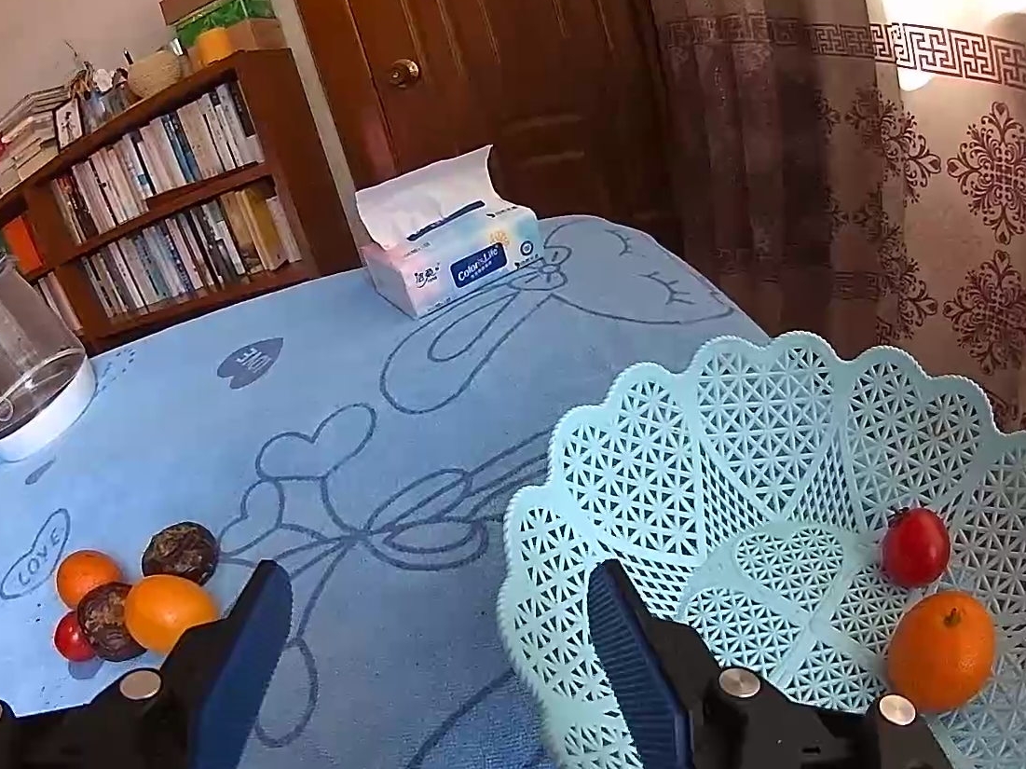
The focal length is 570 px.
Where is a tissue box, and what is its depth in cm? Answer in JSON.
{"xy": [474, 246], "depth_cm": 43.3}
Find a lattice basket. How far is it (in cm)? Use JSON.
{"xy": [744, 482], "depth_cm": 21.4}
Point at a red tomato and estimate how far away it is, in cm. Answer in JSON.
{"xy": [914, 549], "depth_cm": 15.0}
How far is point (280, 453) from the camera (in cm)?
34.1
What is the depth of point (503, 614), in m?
0.141
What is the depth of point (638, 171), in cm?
118.3
